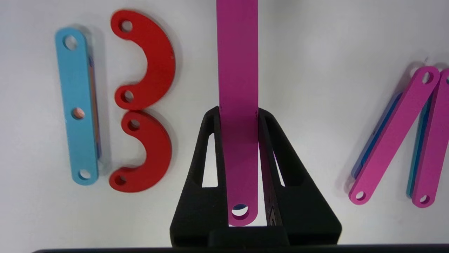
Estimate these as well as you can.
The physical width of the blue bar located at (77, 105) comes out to 22 millimetres.
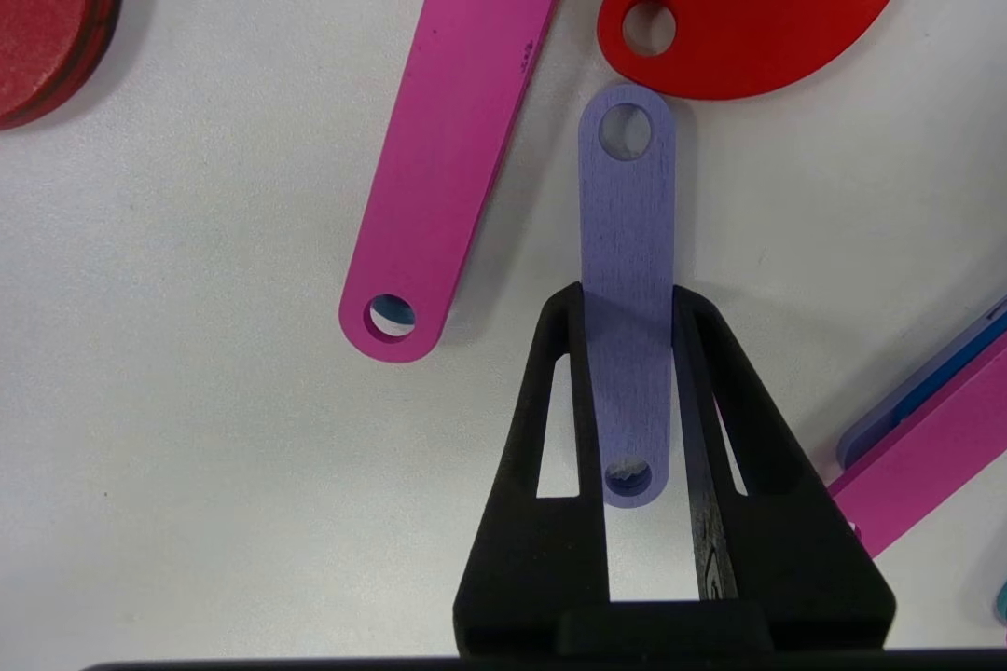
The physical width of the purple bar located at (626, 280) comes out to 17 millimetres.
